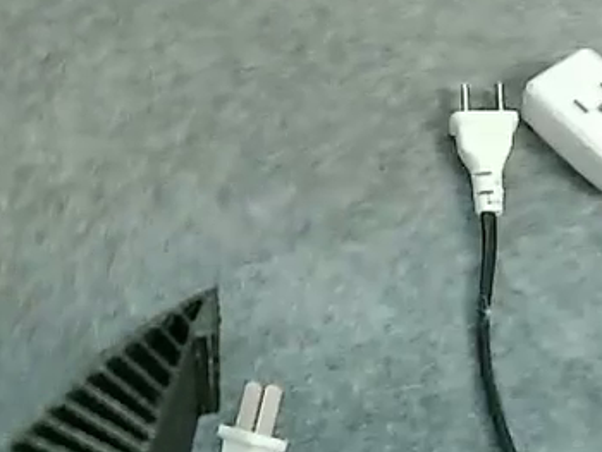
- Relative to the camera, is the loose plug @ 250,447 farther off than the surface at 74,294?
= No.
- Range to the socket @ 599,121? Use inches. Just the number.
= 10.6
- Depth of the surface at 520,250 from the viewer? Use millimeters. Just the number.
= 275
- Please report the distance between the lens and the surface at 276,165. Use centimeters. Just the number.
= 29.7
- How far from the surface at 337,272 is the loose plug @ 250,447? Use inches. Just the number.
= 2.7
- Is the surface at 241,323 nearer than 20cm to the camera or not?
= No.
